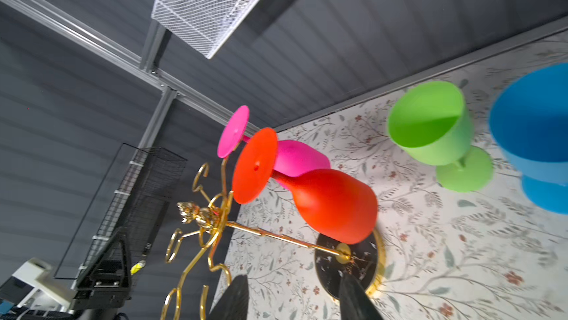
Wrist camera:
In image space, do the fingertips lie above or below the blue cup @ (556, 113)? below
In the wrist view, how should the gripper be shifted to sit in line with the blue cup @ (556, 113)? 10.0 inches right / 1.2 inches up
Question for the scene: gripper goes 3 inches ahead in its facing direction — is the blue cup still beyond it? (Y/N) Y
